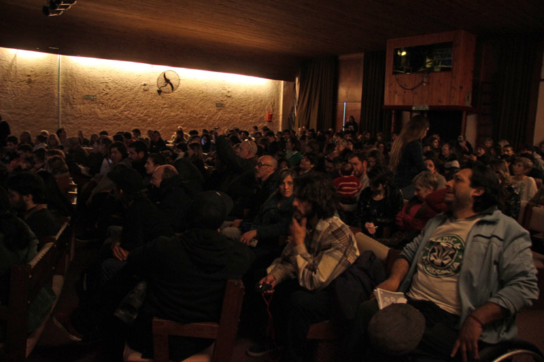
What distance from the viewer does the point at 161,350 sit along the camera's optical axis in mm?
2023

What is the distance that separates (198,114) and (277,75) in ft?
11.2

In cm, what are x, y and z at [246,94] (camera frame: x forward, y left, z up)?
(1691, 101, 344)

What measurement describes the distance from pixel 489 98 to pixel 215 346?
37.8 feet

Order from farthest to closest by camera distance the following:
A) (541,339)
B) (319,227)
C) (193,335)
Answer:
(541,339)
(319,227)
(193,335)

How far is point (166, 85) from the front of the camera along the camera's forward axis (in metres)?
14.5

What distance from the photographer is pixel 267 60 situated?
15.4 m

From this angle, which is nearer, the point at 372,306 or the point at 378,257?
the point at 372,306

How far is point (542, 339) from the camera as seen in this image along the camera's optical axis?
3084mm

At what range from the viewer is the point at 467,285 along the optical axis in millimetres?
2055

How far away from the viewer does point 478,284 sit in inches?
79.9

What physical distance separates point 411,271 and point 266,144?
6.27 metres

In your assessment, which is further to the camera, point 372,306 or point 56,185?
point 56,185

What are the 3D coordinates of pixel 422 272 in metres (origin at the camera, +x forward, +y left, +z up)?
(2.26, -0.80, -0.49)

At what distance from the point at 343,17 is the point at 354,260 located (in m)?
7.92

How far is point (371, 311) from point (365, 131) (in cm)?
1131

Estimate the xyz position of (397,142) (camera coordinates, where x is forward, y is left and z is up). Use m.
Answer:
(4.62, -1.37, 0.42)

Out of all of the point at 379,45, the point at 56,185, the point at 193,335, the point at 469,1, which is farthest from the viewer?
the point at 379,45

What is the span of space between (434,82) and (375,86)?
322 centimetres

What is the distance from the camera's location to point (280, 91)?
17969 mm

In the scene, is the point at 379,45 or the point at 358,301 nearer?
the point at 358,301

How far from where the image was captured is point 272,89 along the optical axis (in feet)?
57.9

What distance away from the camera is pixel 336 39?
38.7ft
